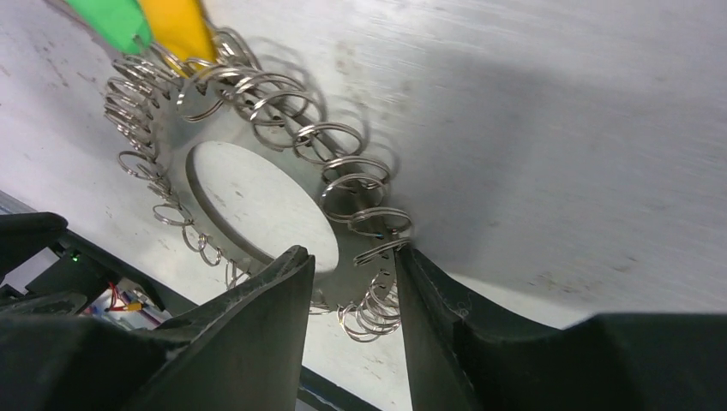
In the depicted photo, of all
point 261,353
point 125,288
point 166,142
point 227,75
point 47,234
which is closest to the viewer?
point 261,353

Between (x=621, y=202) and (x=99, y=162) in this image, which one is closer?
(x=621, y=202)

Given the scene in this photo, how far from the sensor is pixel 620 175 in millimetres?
88

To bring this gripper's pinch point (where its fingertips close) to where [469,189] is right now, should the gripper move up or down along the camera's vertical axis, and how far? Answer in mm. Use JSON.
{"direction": "up", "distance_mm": 23}

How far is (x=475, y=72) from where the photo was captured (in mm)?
88

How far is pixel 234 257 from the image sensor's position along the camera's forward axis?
0.755 feet

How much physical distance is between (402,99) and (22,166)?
1.308 feet

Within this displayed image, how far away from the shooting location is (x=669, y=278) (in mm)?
101

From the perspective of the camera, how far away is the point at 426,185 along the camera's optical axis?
0.395 feet

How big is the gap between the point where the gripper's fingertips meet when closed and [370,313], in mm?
59

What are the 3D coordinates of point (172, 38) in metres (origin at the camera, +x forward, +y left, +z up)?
(0.125, 0.064, 0.056)

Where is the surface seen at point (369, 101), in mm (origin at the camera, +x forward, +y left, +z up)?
(108, -2, 30)

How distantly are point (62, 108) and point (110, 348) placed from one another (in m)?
0.241

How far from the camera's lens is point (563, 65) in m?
0.078

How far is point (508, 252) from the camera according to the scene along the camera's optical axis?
0.123 meters

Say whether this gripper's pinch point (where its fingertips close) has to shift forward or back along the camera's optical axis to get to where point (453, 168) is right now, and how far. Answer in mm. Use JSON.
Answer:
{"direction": "back", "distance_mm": 39}

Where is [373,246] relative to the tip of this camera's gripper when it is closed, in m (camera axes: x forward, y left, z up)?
(0.001, -0.008, 0.002)

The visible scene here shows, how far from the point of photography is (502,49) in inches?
3.22

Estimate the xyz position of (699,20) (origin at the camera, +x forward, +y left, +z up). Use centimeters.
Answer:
(6.4, -5.9, 3.2)

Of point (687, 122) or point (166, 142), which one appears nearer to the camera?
point (687, 122)

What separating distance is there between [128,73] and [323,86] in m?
0.092

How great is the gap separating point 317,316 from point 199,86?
0.539 feet

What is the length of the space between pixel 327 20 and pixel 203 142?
0.089 metres

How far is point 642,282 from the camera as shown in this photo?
106mm

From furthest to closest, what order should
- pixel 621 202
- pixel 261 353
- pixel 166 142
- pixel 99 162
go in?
pixel 99 162 > pixel 166 142 > pixel 621 202 > pixel 261 353

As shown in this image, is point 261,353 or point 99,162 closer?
point 261,353

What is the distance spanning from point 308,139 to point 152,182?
0.448 ft
